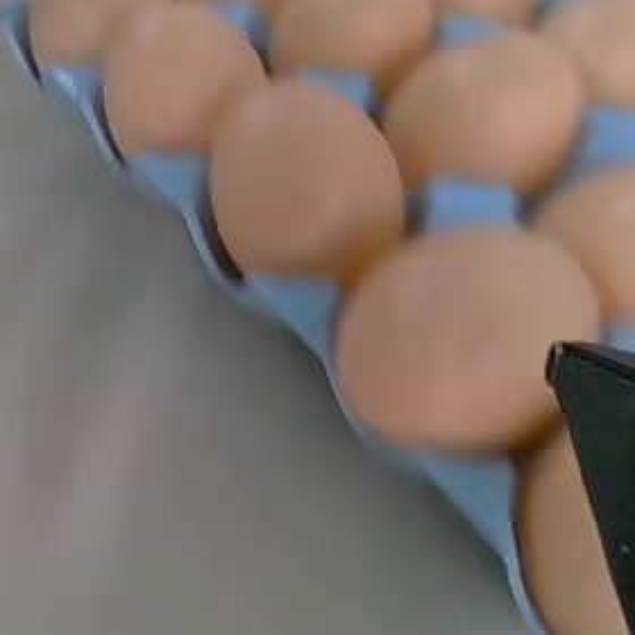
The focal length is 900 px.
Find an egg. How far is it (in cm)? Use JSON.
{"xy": [486, 112], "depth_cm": 18.0}
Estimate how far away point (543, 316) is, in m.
0.141
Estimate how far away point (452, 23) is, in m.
0.215
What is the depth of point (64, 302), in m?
0.207
